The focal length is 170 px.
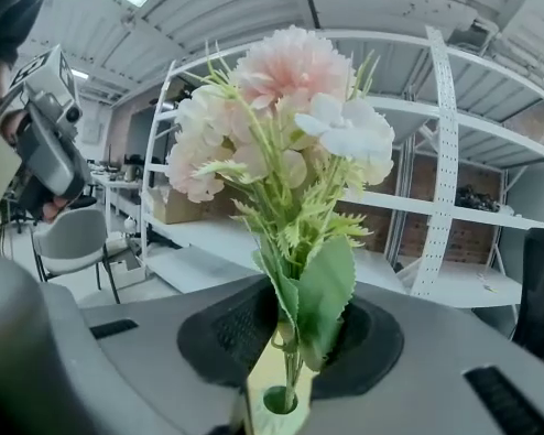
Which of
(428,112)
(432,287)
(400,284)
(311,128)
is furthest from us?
(400,284)

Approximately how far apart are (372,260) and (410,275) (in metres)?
0.311

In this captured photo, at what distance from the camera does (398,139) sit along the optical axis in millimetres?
824

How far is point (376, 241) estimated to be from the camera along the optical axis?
1.156 m

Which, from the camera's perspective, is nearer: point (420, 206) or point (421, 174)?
point (420, 206)

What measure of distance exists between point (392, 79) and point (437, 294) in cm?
136.5

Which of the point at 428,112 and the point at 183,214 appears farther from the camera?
the point at 183,214

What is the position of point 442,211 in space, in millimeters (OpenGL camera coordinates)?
(670, -1, -465)

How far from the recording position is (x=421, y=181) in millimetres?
937

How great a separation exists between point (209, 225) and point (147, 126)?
1.770m

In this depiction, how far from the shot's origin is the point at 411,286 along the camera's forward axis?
0.663 m

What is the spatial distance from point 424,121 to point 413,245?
0.956 m

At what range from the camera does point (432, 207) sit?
18.98 inches

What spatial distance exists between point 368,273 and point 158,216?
1.533m

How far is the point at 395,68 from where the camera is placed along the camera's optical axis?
61.2cm

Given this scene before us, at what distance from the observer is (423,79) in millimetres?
587

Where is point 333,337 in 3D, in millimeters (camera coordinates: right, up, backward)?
(28, -61, -72)

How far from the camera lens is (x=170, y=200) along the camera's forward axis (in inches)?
45.04

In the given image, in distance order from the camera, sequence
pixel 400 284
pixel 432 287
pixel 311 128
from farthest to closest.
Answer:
pixel 400 284 > pixel 432 287 > pixel 311 128

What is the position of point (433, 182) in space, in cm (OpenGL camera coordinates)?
(121.2, 23.4, -89.5)

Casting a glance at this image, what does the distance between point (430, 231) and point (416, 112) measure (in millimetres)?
505

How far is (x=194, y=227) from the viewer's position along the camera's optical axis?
3.941 feet

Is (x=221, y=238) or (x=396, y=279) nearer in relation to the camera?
(x=396, y=279)
